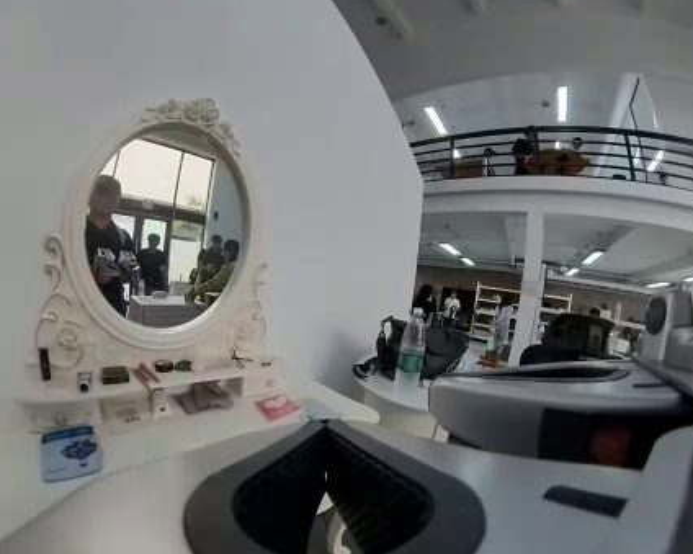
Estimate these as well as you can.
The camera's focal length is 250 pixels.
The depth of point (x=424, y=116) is 4617 mm.
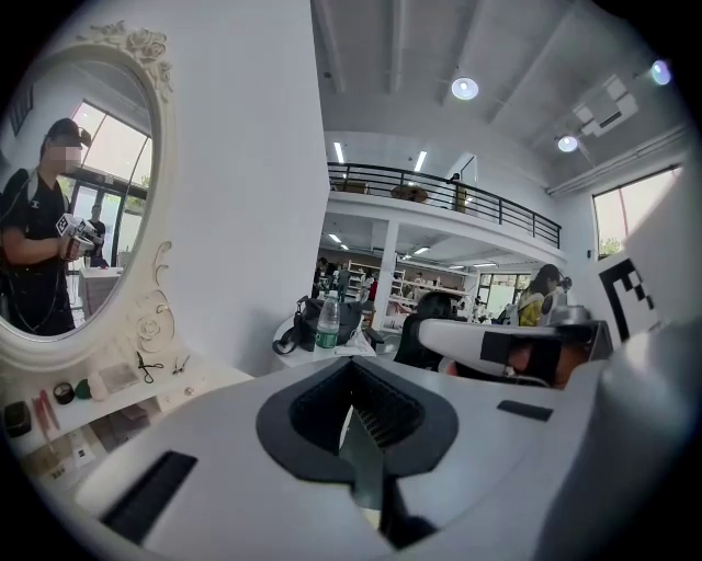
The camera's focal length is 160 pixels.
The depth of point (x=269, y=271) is 871 mm.
